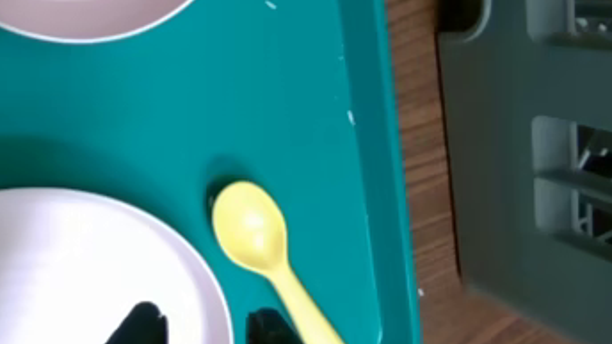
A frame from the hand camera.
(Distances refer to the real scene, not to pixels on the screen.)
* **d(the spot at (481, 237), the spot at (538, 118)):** 0.088 meters.
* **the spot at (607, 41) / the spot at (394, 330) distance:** 0.189 meters.
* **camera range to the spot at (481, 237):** 0.344 meters.
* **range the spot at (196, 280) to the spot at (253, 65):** 0.101 meters.
